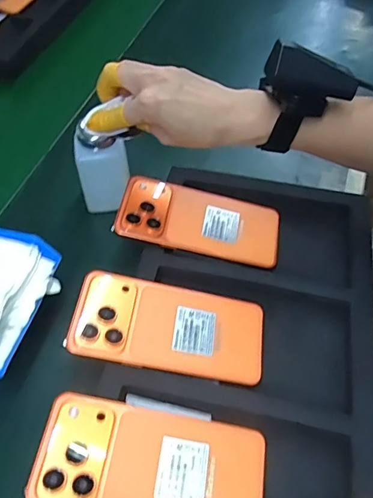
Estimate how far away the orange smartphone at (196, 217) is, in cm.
45.4
